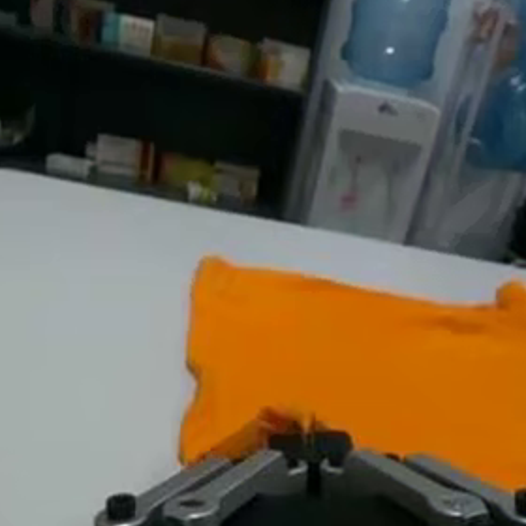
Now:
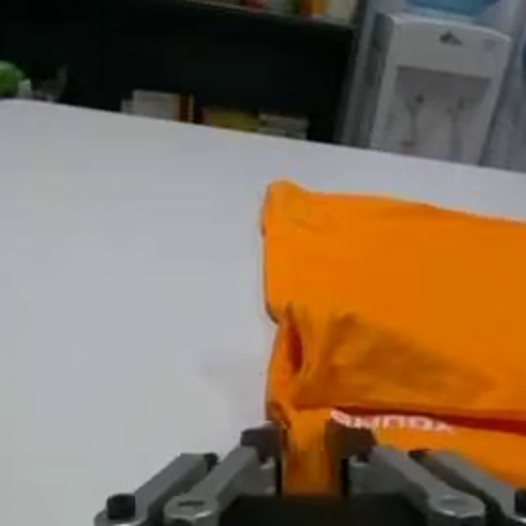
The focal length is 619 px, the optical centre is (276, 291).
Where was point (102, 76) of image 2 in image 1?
[69, 119]
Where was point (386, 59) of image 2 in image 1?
[330, 123]
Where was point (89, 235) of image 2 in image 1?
[60, 300]
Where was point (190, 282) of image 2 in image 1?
[135, 341]
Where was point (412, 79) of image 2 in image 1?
[353, 143]
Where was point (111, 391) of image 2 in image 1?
[76, 419]
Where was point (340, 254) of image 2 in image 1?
[250, 320]
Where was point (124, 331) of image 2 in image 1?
[86, 377]
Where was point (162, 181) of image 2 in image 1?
[119, 253]
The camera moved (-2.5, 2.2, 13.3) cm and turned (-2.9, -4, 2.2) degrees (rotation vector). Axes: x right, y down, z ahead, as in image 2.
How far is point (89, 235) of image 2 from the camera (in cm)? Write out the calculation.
Match in image 1: (60, 300)
Lens distortion: small
Without the rotation = (60, 300) rotated by (2.9, 4, -2.2) degrees = (107, 276)
Parallax in y = 276 - 235 = 41 px
Pixels from centre = 276 - 291 = -15 px
Depth = (focal length * move down - pixels from centre * move ahead) / parallax = (619 * 2.2 - (-15) * 13.3) / 41 = (1361.8 - (-199.5)) / 41 = 1561.3 / 41 = 38.1 cm
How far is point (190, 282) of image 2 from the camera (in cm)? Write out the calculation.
Match in image 1: (135, 341)
Lens distortion: small
Without the rotation = (135, 341) rotated by (2.9, 4, -2.2) degrees = (182, 314)
Parallax in y = 314 - 282 = 32 px
Pixels from centre = 314 - 291 = 23 px
Depth = (focal length * move down - pixels from centre * move ahead) / parallax = (619 * 2.2 - 23 * 13.3) / 32 = (1361.8 - 305.9) / 32 = 1055.9 / 32 = 33.0 cm
